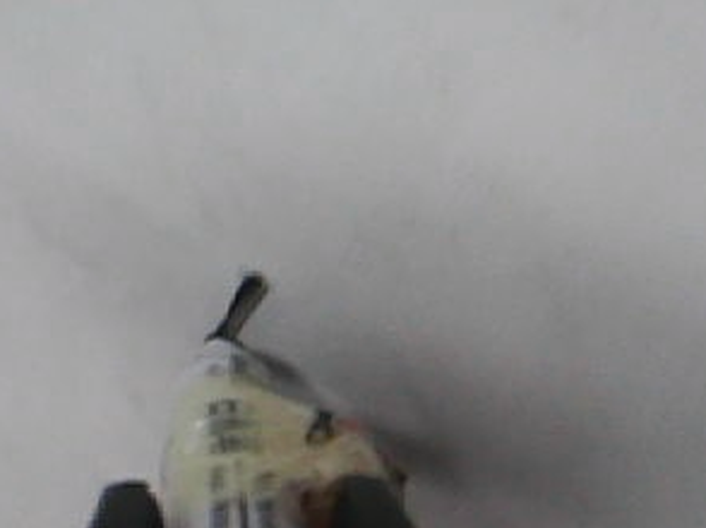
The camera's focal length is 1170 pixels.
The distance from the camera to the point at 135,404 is 20.7 centimetres.
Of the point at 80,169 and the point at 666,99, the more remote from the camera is the point at 80,169.
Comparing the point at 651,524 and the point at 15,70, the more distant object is the point at 15,70.
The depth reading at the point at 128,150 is 19.8 centimetres.
